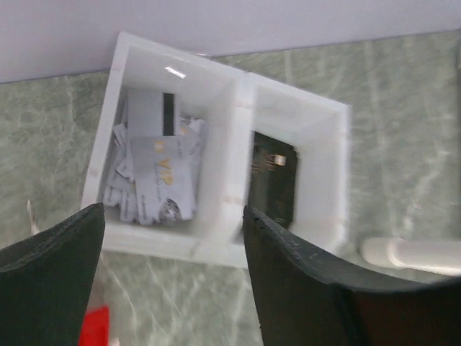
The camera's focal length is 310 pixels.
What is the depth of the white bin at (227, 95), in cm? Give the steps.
Physical size ~ 18.3 cm
Edges: (202, 262), (246, 73)
Size in the image = sqrt((246 - 202)**2 + (262 - 73)**2) = 194 px
Depth = focal length * physical size / size in the image = 310 * 18.3 / 194 = 29.2 cm
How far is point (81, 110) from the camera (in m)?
0.32
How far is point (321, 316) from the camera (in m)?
0.07
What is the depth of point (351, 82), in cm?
44.0
